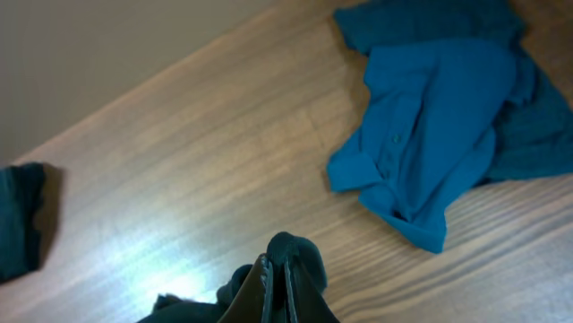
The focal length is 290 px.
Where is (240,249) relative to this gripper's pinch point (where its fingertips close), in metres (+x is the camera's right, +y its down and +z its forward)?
(-0.073, 0.117, 0.401)

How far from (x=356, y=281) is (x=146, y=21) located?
617 mm

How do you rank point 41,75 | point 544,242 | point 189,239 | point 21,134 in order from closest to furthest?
1. point 544,242
2. point 189,239
3. point 41,75
4. point 21,134

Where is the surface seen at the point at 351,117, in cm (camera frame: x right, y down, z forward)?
(12.3, -7.9, 52.5)

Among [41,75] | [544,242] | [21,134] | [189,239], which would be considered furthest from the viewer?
[21,134]

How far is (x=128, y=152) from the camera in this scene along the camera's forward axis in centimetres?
63.8

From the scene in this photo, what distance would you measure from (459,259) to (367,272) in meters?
0.128

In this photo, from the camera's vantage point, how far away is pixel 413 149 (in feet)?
1.402

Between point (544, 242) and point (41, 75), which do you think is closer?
point (544, 242)

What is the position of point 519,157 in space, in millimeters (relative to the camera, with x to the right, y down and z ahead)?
(330, -5, 402)

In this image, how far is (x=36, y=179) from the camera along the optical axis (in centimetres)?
65.0

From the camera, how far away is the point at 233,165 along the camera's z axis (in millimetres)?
555

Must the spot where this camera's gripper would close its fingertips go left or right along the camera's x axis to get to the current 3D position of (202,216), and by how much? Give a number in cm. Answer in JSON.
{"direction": "left", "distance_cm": 14.9}

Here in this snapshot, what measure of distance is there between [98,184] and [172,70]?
0.306 metres

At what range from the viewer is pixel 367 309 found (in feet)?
1.362

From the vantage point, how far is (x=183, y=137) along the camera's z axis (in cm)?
61.1

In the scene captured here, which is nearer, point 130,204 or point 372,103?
point 372,103

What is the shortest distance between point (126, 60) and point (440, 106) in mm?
625

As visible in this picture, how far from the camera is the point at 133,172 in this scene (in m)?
0.614

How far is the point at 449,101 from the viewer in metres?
0.407

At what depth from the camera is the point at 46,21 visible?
506 mm

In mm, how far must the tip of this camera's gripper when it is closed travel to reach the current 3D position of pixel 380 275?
384

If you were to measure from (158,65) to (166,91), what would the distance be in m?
0.068

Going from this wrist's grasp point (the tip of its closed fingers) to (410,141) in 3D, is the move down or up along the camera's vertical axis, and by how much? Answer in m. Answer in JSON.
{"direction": "up", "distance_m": 0.064}

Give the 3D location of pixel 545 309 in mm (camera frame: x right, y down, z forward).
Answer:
(330, 186, 363)

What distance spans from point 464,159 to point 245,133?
371mm

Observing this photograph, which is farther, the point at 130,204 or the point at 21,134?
the point at 21,134
